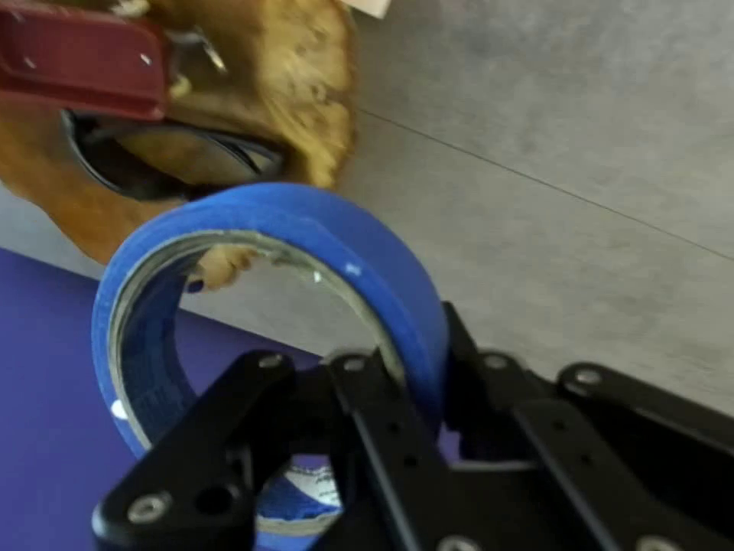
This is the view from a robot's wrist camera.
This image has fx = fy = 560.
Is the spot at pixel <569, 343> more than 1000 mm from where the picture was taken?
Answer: Nope.
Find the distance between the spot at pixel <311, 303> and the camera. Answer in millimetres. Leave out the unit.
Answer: 454
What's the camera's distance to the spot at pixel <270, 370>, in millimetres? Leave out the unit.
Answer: 119
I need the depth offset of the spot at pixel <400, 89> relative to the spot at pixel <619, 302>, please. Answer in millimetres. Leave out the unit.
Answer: -93
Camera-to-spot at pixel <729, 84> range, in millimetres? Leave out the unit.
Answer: 312
